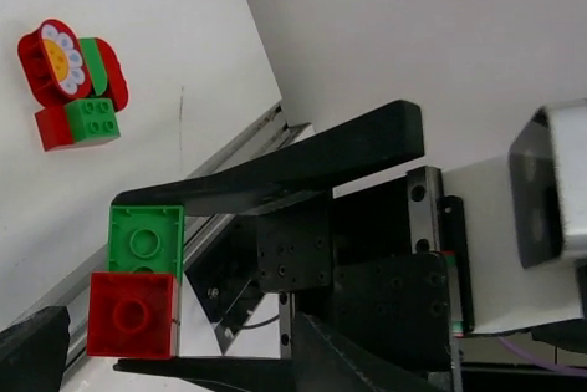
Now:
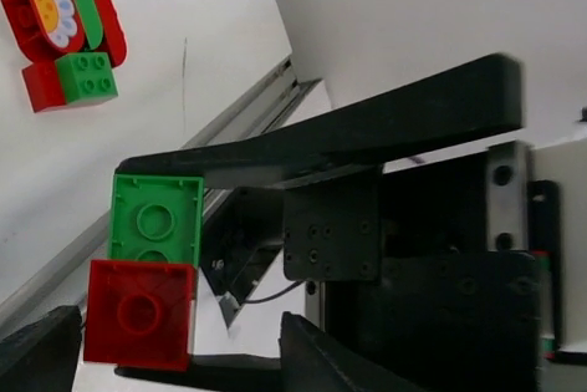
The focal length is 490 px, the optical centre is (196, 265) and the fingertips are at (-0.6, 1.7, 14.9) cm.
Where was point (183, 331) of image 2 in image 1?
[167, 328]
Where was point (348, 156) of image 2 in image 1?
[297, 183]
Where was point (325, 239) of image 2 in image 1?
[290, 255]
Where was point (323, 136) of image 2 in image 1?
[276, 168]
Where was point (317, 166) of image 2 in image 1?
[276, 193]
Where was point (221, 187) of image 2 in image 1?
[201, 215]
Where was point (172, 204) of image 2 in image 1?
[158, 228]
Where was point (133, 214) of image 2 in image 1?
[127, 238]
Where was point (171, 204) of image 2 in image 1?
[157, 228]
